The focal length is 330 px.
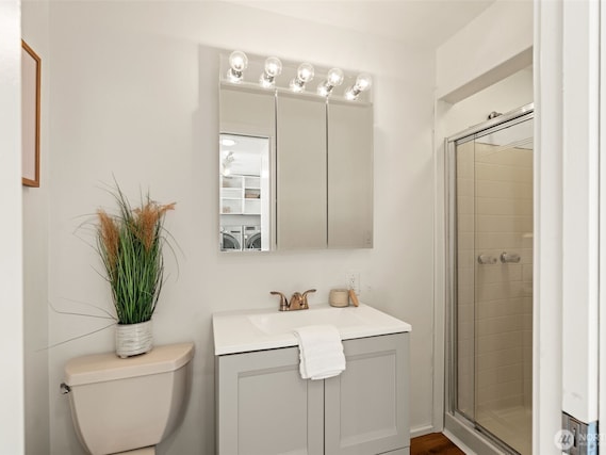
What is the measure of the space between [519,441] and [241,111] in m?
2.26

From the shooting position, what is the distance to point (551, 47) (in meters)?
0.46

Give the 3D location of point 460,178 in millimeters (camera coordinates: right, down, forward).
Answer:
(994, -308, 2044)

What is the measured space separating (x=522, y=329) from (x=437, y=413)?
76cm

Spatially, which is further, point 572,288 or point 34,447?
point 34,447

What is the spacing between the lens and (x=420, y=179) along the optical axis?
82.5 inches

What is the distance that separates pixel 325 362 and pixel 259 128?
1.18m

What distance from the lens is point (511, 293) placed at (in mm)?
1907

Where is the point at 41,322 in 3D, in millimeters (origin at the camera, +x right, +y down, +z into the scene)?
(-1095, 397, 1402)

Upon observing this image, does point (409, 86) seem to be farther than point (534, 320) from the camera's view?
Yes

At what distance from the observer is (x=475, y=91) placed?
6.43 ft

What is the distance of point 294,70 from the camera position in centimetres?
179

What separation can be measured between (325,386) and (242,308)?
60cm

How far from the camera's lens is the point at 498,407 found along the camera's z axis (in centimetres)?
190

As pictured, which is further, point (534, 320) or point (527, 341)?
point (527, 341)

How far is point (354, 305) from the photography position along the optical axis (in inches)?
71.8

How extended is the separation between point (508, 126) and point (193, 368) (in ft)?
6.76

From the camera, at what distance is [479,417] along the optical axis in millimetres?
1906

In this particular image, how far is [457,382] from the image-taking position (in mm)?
2043

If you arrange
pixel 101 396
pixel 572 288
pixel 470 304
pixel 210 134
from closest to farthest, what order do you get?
pixel 572 288
pixel 101 396
pixel 210 134
pixel 470 304

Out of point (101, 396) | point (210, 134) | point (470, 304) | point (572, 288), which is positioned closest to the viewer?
point (572, 288)

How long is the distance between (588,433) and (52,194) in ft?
6.05

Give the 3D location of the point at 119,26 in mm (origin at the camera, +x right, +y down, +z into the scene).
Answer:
(-853, -938, 1553)
